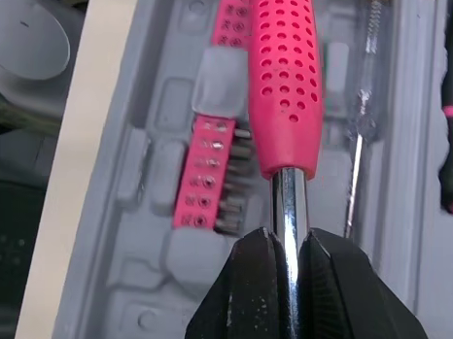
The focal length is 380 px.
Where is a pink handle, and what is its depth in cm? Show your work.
Position in the image: (284, 60)
Edge pixels: (250, 76), (320, 76)
Span in pixels = 320 - 250 = 70 px
Real span ~ 2.1 cm
Distance from the camera = focal length * real span / span in pixels = 380 * 2.1 / 70 = 11.4 cm
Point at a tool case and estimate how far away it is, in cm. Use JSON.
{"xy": [141, 272], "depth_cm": 15.0}
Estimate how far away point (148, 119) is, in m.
0.164
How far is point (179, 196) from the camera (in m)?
0.148
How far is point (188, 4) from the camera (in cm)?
17.8
